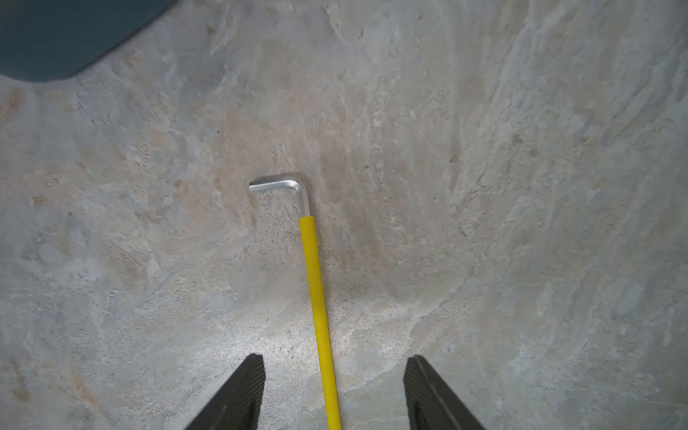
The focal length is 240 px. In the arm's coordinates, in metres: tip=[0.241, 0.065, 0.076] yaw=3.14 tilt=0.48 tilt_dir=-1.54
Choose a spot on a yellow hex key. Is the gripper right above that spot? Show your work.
Yellow hex key: at (316, 279)
Going straight down, the gripper lands at: (338, 307)
Gap right in the picture ~ -0.015 m
Gap up in the picture ~ 0.019 m
Picture right, in the arm's axes = (cos(yaw), sin(yaw)) = (cos(3.14), sin(3.14)) = (-1.000, 0.002)
Picture up, in the arm's axes = (-sin(yaw), cos(yaw)) = (-0.002, -1.000)
Move = gap right * picture right + gap up * picture up = -0.015 * (-1.000, 0.002) + 0.019 * (-0.002, -1.000) = (0.015, -0.019) m
New position = tip + move = (0.241, 0.065) + (0.015, -0.019) = (0.256, 0.046) m
Length of the move = sqrt(0.015**2 + (-0.019)**2) = 0.024 m
Lined up (within 0.02 m)? 0.024 >= 0.02, so no
